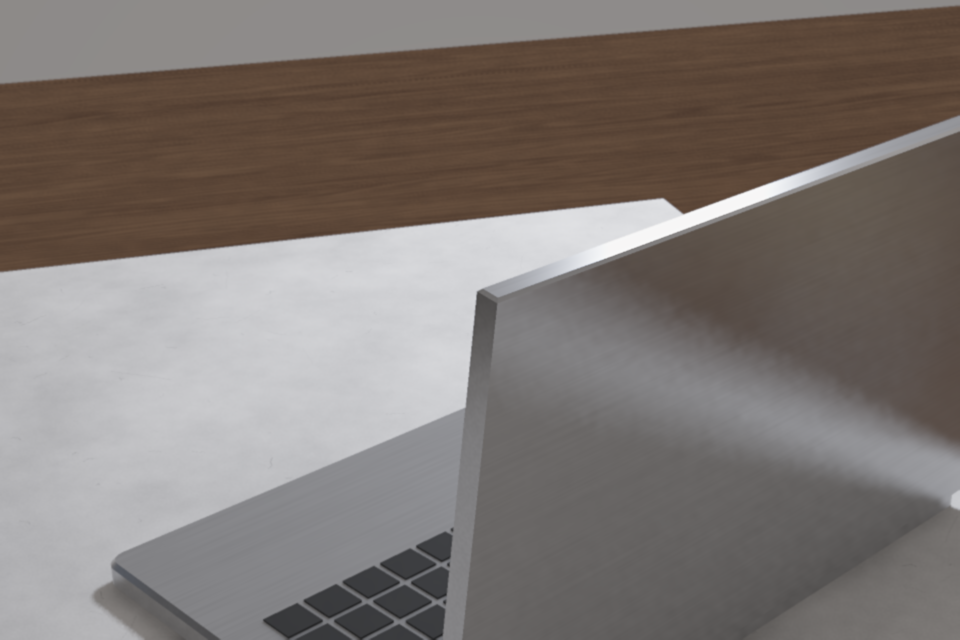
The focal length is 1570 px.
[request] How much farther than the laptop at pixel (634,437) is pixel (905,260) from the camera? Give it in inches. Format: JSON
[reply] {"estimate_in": 3.0}
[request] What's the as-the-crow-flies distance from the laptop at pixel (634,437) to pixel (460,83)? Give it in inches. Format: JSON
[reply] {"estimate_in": 168.0}
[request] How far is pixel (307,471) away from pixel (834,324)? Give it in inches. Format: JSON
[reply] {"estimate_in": 11.1}
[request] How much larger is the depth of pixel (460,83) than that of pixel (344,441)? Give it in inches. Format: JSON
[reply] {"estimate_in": 154.7}
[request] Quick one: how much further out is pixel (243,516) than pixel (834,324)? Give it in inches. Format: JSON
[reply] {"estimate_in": 4.9}
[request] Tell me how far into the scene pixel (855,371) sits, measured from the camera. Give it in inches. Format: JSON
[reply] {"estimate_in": 22.3}
